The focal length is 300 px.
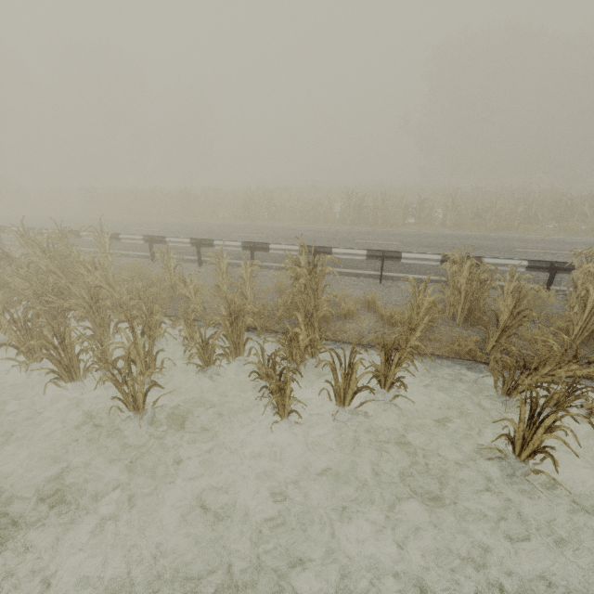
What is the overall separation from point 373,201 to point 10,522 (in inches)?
700

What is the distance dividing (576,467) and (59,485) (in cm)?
718

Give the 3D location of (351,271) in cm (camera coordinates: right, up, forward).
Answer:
(169, 80, 926)

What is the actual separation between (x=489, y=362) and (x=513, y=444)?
2.10m

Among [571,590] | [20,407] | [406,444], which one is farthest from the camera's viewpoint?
[20,407]

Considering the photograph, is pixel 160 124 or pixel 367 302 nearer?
pixel 367 302

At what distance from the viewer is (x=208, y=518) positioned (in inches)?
143

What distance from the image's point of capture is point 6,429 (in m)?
4.93

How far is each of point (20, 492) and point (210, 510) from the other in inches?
102

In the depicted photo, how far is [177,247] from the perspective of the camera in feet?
39.7

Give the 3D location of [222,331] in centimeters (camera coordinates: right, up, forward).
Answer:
(-132, -61, 524)

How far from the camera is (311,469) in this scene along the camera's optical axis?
13.8 feet

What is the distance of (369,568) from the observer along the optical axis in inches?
125

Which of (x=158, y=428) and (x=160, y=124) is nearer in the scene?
(x=158, y=428)

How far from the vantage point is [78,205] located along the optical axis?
2441cm

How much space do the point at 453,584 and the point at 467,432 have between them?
2196 millimetres

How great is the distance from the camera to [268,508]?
3.74 meters

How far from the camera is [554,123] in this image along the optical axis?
34.8 m

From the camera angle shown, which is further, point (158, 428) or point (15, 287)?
point (15, 287)

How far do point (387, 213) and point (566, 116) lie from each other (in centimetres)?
3339

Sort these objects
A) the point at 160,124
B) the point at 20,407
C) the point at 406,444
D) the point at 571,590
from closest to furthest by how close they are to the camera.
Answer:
the point at 571,590 → the point at 406,444 → the point at 20,407 → the point at 160,124
